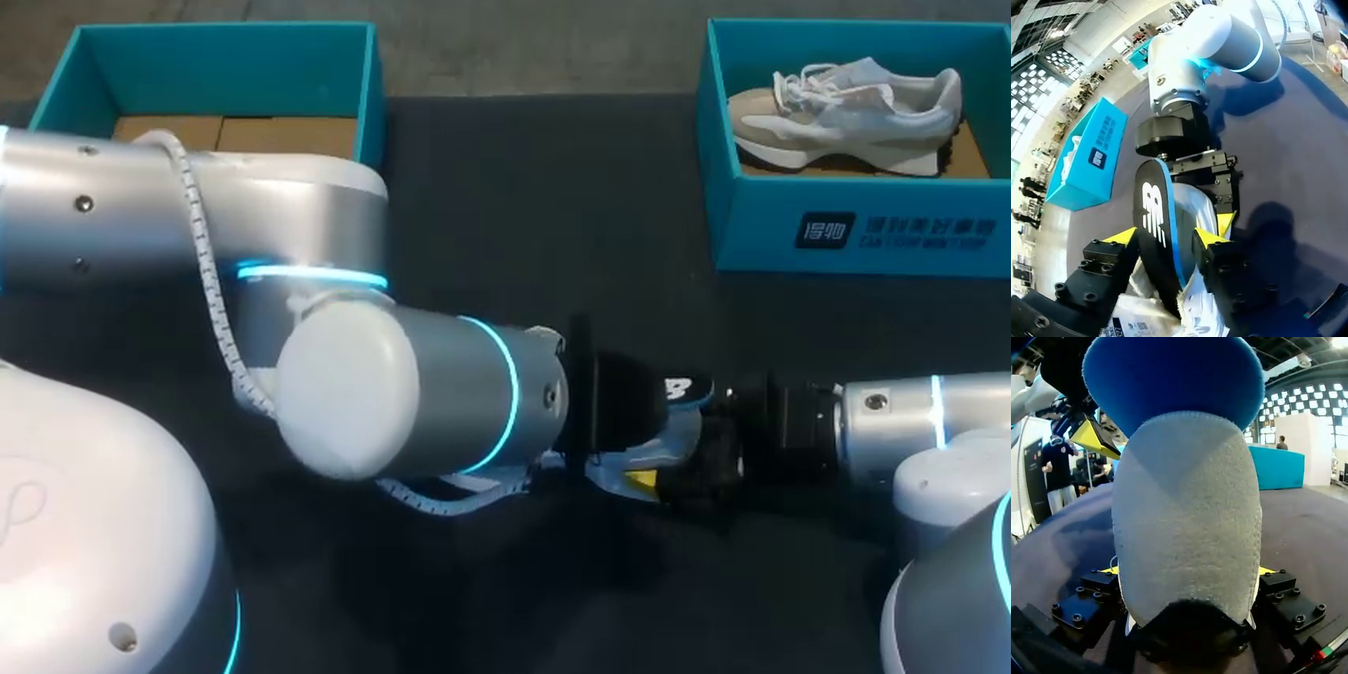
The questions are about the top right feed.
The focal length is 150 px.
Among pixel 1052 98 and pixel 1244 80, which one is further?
pixel 1052 98

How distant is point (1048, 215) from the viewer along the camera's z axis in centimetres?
350.5

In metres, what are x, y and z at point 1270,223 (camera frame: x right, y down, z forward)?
(0.128, 0.075, 0.171)

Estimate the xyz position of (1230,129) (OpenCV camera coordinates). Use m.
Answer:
(0.101, -0.076, 0.277)

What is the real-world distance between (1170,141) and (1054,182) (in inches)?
23.08

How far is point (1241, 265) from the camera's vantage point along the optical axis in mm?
63

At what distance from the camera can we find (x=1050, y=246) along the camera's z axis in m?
2.651

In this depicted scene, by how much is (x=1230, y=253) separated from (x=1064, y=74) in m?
9.951

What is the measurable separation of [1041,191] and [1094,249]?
8.148 meters

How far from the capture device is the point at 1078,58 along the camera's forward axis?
16.734 feet

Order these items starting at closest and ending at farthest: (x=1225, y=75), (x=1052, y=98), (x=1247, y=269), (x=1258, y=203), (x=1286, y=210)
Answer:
(x=1247, y=269) < (x=1286, y=210) < (x=1258, y=203) < (x=1225, y=75) < (x=1052, y=98)

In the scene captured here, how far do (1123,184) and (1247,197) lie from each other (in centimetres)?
30.4

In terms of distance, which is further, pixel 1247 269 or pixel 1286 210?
pixel 1286 210

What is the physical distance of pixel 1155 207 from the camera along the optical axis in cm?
11.3

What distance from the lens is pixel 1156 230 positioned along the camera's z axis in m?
0.107

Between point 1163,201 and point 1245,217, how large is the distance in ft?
0.483

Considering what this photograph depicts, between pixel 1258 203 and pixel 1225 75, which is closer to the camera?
pixel 1258 203

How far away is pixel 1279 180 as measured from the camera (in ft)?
0.620

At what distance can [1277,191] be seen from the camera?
0.604 feet

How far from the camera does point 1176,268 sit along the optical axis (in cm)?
9.8

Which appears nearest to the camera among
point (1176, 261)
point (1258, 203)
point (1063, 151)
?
point (1176, 261)

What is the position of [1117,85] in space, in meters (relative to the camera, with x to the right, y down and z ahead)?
(-2.096, -2.938, 4.302)

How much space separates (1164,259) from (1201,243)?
3.4 cm
